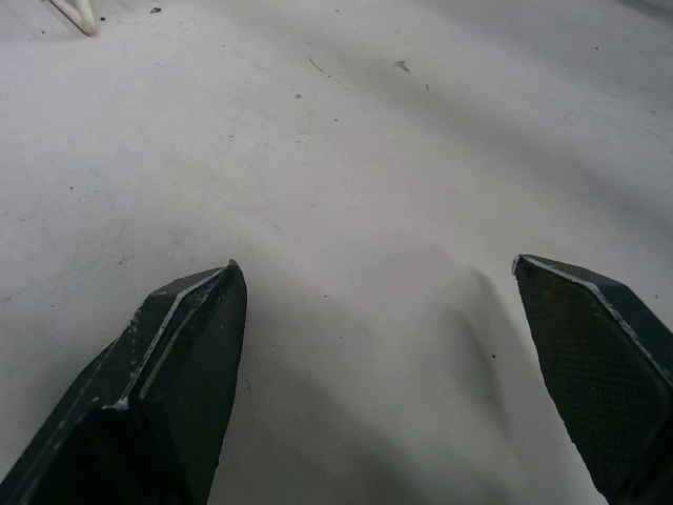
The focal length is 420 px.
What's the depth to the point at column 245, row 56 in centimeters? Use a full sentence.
The point at column 245, row 56 has a depth from the camera of 15.5 cm.
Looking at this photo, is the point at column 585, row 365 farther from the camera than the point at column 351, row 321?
no
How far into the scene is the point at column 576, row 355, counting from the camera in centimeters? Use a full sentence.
Seen from the camera, the point at column 576, row 355 lies at a depth of 7.6 cm.
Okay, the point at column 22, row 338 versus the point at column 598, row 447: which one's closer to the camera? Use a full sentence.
The nearer to the camera, of the point at column 22, row 338 and the point at column 598, row 447, is the point at column 598, row 447.
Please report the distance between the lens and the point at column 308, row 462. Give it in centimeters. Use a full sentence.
The point at column 308, row 462 has a depth from the camera of 8.6 cm.
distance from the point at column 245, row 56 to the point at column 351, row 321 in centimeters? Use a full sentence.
The real-world distance between the point at column 245, row 56 and the point at column 351, row 321 is approximately 11.0 cm.
